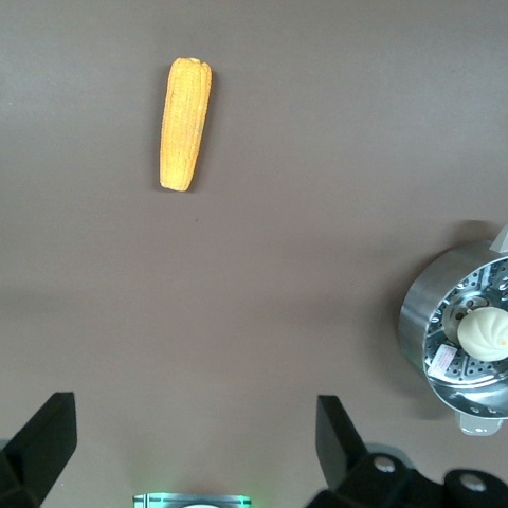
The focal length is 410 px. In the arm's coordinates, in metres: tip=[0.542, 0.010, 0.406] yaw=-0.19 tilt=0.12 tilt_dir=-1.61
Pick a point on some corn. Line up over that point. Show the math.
Corn: pixel (189, 78)
Where the gripper would land: (210, 229)
Offset right in the picture ≈ -0.020 m
Offset up in the picture ≈ 0.185 m
Picture right, in the arm's axes = (cos(yaw), sin(yaw)) = (cos(-0.19), sin(-0.19)) = (0.982, -0.189)
Picture up, in the arm's axes = (-sin(yaw), cos(yaw)) = (0.189, 0.982)
Move = offset right × picture right + offset up × picture up = -0.020 × (0.982, -0.189) + 0.185 × (0.189, 0.982) = (0.015, 0.185) m
New position = tip + move = (0.542, 0.010) + (0.015, 0.185) = (0.557, 0.195) m
Distance to move = √(0.015² + 0.185²) = 0.186 m
Already lined up (within 0.02 m)? 0.186 ≥ 0.02, so no
